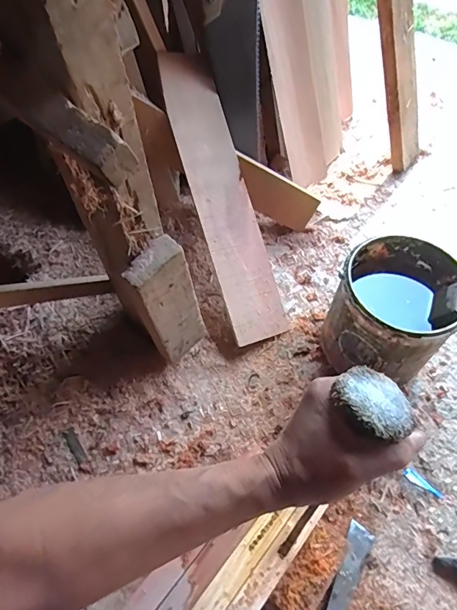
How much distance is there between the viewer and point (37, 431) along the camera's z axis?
62.8 centimetres

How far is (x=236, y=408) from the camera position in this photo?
2.315 feet

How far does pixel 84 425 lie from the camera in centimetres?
65.5

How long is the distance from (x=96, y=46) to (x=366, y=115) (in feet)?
3.339

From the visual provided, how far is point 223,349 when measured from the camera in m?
0.759

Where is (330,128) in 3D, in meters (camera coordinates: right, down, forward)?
(0.238, -0.410, 1.009)

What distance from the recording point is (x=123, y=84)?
0.357 meters

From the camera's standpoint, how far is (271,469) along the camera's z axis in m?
0.327

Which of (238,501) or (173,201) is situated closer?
(238,501)

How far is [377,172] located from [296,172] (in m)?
0.216

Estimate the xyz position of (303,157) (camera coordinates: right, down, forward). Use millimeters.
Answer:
(166, -324, 957)

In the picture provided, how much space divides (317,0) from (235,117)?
28.5 centimetres

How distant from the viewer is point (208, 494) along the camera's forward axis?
31.5 centimetres

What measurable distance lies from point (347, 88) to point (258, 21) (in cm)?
42.2

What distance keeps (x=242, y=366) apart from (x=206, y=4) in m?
0.591

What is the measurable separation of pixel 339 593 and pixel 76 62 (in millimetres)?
646

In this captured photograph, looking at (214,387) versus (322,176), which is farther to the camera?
(322,176)

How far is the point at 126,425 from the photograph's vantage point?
2.208 feet

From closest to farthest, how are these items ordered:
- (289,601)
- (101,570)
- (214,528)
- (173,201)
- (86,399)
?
(101,570)
(214,528)
(289,601)
(86,399)
(173,201)

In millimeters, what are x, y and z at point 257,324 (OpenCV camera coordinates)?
(50, 34, 751)

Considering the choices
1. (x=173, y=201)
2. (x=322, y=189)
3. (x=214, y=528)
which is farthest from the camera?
(x=322, y=189)

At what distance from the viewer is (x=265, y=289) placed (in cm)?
77.3
